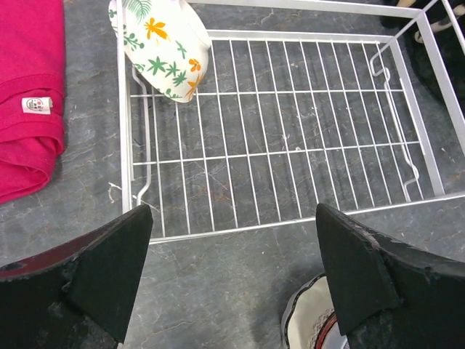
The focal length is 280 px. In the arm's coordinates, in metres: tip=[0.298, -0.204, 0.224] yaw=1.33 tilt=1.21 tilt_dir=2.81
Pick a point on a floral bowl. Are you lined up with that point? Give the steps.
Floral bowl: pixel (167, 40)
Where the gripper would land if it went straight down: (195, 243)
Gap right in the image ≈ -0.045 m
Gap up in the image ≈ 0.169 m
Image right, in the arm's axes = (cos(yaw), sin(yaw)) = (cos(1.33), sin(1.33)) = (0.238, 0.971)
Image up, in the arm's axes = (-sin(yaw), cos(yaw)) = (-0.971, 0.238)
Move = gap right × image right + gap up × image up = -0.045 × (0.238, 0.971) + 0.169 × (-0.971, 0.238) = (-0.175, -0.003) m
Goal = tip + move = (0.298, -0.204) + (-0.175, -0.003) = (0.123, -0.207) m
Length of the move = √((-0.175)² + (-0.003)²) = 0.175 m
Lined up (within 0.02 m)? 0.175 ≥ 0.02, so no
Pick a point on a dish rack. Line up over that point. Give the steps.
Dish rack: pixel (299, 120)
Where the gripper would land if it went straight down: (195, 243)
Gap right in the image ≈ 0.147 m
Gap up in the image ≈ 0.180 m
Image right, in the arm's axes = (cos(yaw), sin(yaw)) = (cos(1.33), sin(1.33)) = (0.238, 0.971)
Image up, in the arm's axes = (-sin(yaw), cos(yaw)) = (-0.971, 0.238)
Move = gap right × image right + gap up × image up = 0.147 × (0.238, 0.971) + 0.180 × (-0.971, 0.238) = (-0.140, 0.186) m
Goal = tip + move = (0.298, -0.204) + (-0.140, 0.186) = (0.158, -0.018) m
Length of the move = √((-0.140)² + 0.186²) = 0.233 m
Lined up to begin with (within 0.02 m)? 0.233 ≥ 0.02, so no
